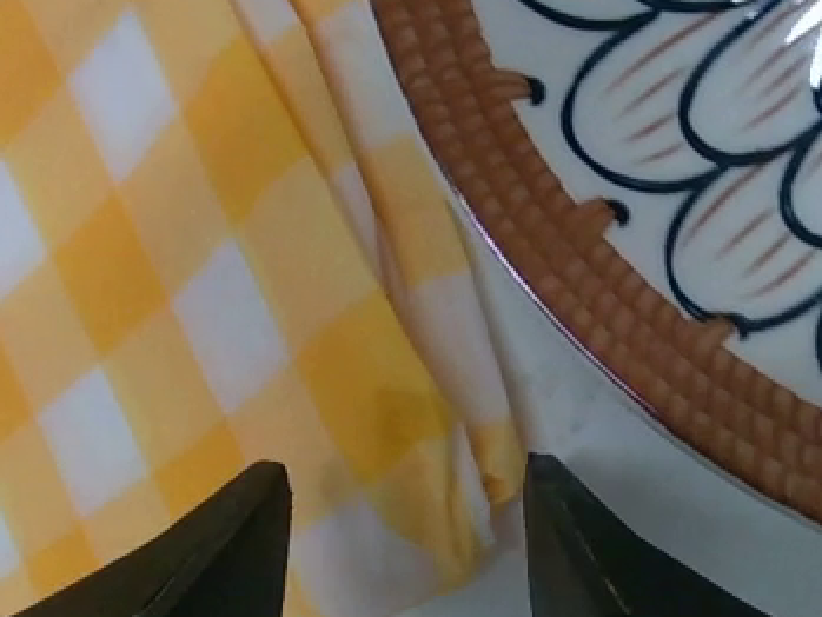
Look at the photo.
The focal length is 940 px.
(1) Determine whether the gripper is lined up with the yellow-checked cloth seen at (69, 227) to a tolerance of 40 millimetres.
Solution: no
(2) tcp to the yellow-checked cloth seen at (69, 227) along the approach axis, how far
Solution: around 67 millimetres
